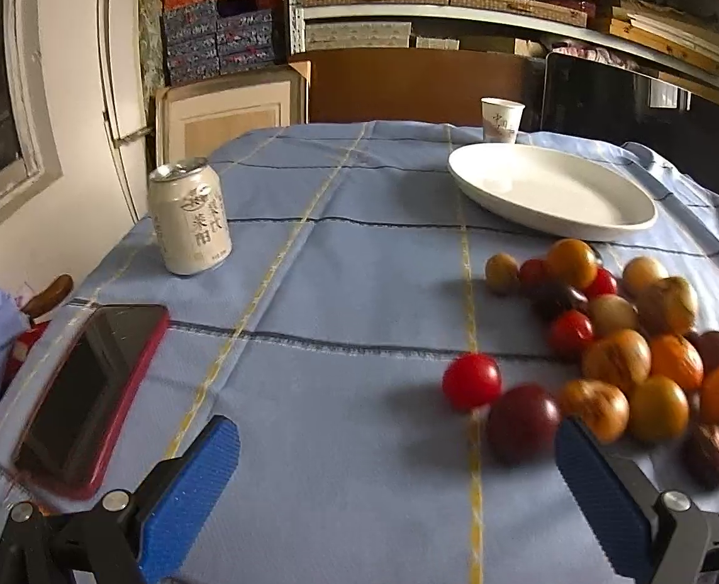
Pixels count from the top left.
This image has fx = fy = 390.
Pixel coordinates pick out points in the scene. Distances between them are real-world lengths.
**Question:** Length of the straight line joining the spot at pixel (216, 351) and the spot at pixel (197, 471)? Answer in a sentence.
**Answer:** Between the spot at pixel (216, 351) and the spot at pixel (197, 471), the distance is 0.174 meters.

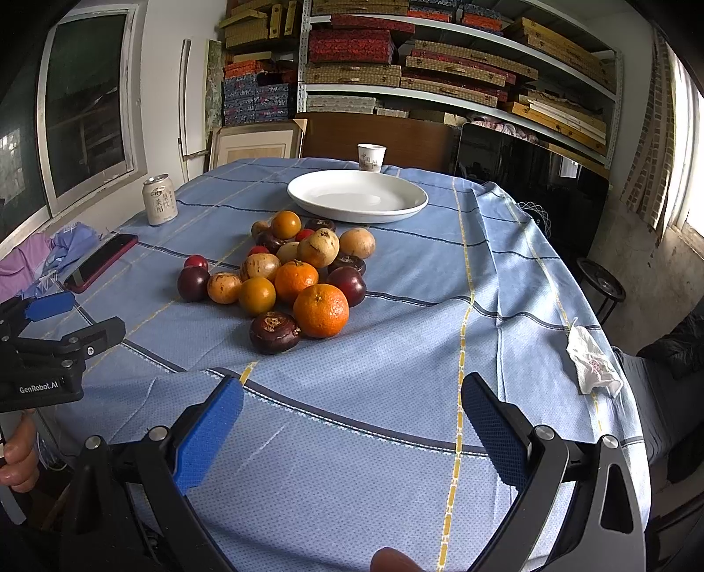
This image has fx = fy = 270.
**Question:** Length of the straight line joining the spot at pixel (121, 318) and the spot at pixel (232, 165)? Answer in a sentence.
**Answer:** Between the spot at pixel (121, 318) and the spot at pixel (232, 165), the distance is 0.693 meters.

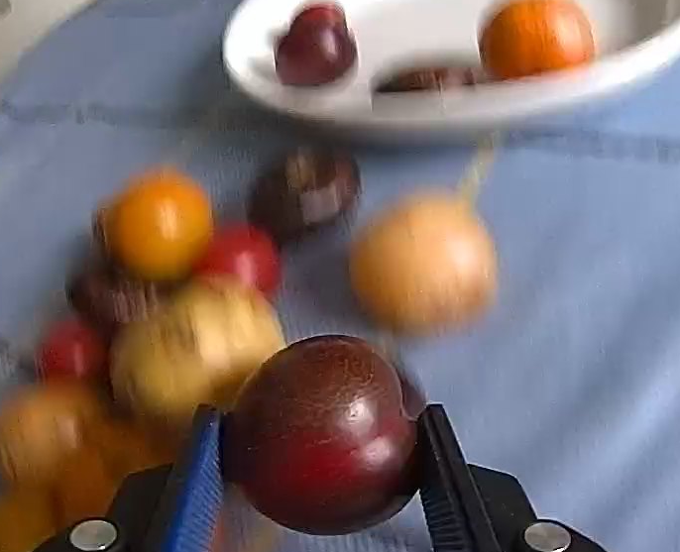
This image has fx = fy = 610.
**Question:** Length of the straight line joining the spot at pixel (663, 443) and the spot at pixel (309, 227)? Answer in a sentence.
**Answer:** Between the spot at pixel (663, 443) and the spot at pixel (309, 227), the distance is 0.140 meters.

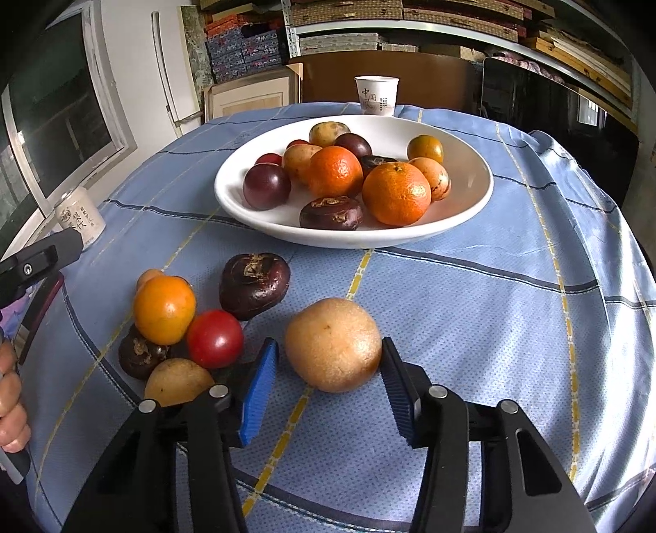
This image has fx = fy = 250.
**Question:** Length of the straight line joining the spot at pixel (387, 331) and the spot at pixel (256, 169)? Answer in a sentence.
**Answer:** Between the spot at pixel (387, 331) and the spot at pixel (256, 169), the distance is 0.158 meters.

